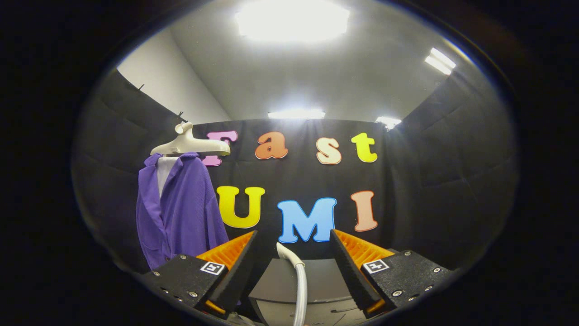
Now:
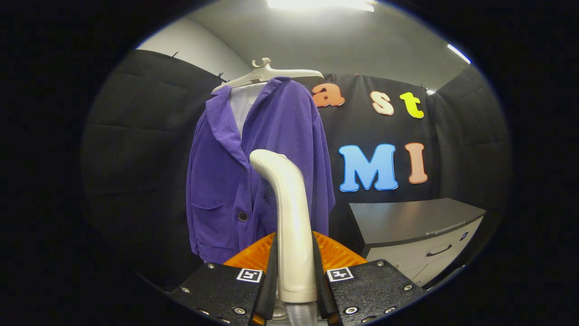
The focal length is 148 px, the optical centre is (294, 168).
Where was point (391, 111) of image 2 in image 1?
[337, 159]
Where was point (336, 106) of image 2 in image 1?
[278, 158]
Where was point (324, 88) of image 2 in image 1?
[269, 138]
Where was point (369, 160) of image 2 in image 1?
[307, 215]
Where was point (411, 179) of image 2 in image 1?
[357, 228]
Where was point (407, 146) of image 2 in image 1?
[353, 196]
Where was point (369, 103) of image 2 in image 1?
[314, 153]
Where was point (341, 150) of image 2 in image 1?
[279, 205]
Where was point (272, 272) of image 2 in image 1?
on the gripper
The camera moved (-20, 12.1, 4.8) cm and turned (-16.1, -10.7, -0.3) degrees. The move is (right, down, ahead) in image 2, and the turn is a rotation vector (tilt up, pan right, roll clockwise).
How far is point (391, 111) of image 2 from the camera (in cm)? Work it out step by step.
Match in image 1: (337, 159)
Lens distortion: too large to triangulate
Depth ≈ 77.2 cm
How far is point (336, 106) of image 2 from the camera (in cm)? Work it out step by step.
Match in image 1: (278, 158)
Lens distortion: too large to triangulate
Depth ≈ 86.9 cm
